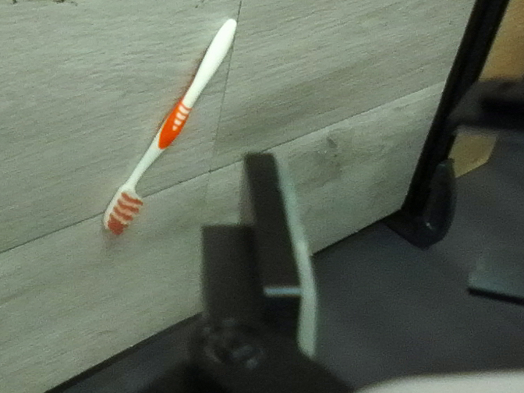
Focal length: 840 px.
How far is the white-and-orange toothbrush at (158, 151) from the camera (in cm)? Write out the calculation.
Real size: about 15.7 cm
Opposite edges: (109, 231), (235, 30)
Size in the image = sqrt((235 - 109)^2 + (231 - 30)^2) = 237 px
Distance = focal length * real size / size in the image = 840 * 15.7 / 237 = 55.6 cm
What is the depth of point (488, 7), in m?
0.734
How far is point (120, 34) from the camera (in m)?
0.481
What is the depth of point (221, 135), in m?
0.598
